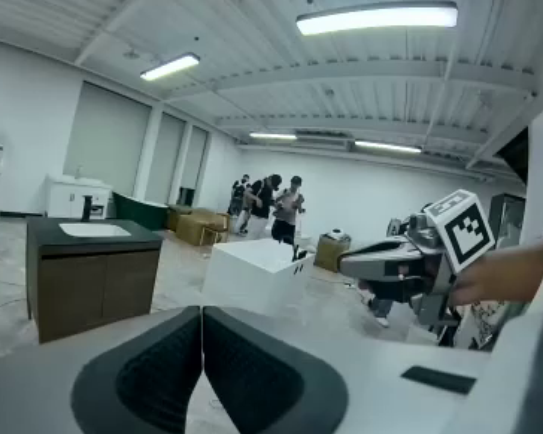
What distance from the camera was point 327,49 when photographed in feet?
7.333

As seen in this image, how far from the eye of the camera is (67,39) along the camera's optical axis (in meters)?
1.775

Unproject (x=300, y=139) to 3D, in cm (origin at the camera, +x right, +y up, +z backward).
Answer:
(75.0, 184.3, -537.3)

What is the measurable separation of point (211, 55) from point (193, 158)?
3.050 meters

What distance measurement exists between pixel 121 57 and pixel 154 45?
79.2 cm

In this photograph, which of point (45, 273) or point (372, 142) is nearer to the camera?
point (45, 273)

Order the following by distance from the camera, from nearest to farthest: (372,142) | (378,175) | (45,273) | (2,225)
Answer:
1. (45,273)
2. (2,225)
3. (372,142)
4. (378,175)

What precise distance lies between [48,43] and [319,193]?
6.149m

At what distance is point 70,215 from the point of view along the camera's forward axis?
2.532m

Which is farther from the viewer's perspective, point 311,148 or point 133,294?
point 311,148

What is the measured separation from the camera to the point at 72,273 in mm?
829

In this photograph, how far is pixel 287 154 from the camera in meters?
5.878

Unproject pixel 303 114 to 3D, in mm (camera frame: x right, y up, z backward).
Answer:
(704, 2007, -4315)

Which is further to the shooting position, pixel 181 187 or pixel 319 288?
pixel 181 187

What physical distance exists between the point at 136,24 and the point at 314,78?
224.5 centimetres

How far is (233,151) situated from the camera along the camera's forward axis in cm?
607.4

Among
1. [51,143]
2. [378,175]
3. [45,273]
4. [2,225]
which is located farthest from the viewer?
[378,175]

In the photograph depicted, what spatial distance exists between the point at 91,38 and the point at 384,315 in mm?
5384

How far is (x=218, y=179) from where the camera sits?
233.23 inches

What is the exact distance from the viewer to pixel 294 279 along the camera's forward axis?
259.8cm

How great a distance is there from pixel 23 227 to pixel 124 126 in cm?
261.1

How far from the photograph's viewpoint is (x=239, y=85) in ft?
10.010

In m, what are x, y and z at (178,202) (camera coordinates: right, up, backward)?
(-2.249, 0.352, -5.146)
